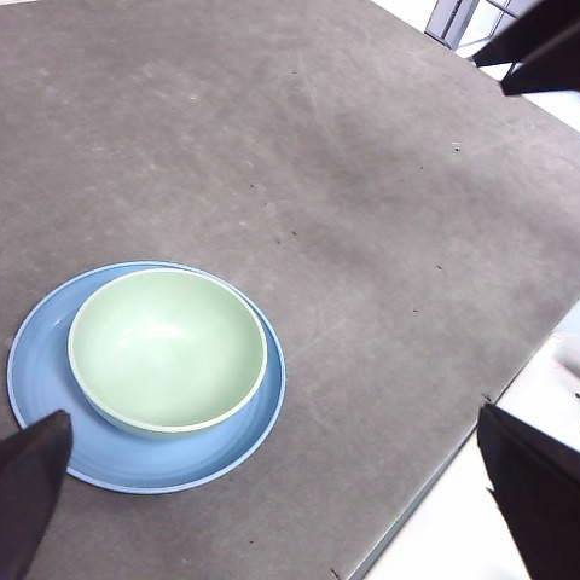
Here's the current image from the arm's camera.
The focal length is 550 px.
fingertip centering move for the plate located at x=116, y=459: left by 11.2 centimeters; down by 17.2 centimeters
the bowl located at x=167, y=349 L/R of the gripper: left
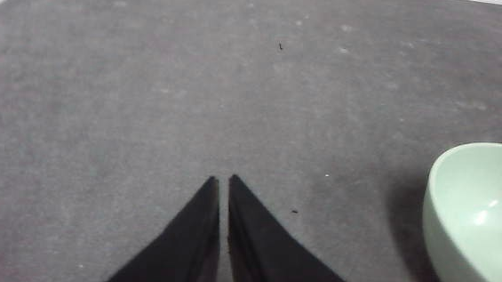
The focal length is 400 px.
fingertip centering move for the bowl located at x=463, y=195: right by 15.2 centimeters; down by 8.2 centimeters
